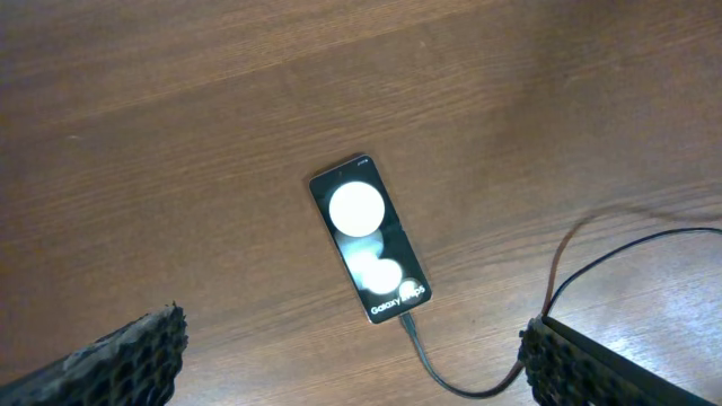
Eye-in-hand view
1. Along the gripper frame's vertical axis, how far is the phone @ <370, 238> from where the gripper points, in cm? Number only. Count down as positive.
+12.7
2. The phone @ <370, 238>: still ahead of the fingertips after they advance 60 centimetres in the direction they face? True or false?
False.
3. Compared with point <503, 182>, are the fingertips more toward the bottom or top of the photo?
Bottom.
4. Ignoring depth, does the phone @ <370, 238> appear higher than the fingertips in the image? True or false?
True.
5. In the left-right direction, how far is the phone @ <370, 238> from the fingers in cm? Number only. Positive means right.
+0.9
